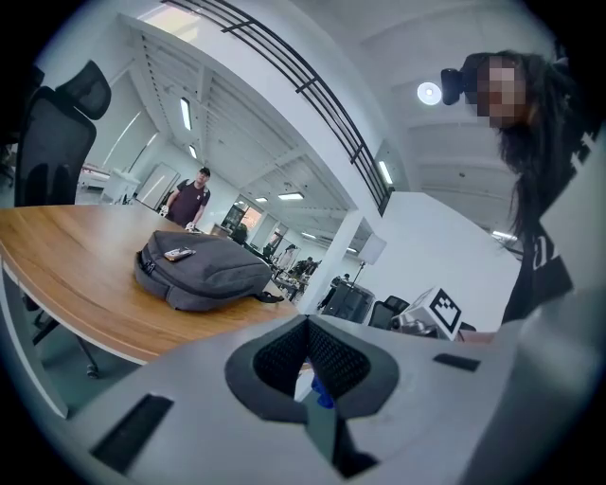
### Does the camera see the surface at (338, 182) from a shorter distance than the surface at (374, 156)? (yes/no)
yes

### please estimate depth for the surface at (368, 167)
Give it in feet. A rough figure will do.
9 ft

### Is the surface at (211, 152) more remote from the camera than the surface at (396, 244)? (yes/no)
yes

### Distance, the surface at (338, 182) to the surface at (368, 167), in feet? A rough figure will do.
4 ft

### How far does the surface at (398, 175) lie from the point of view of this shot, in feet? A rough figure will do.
12 ft

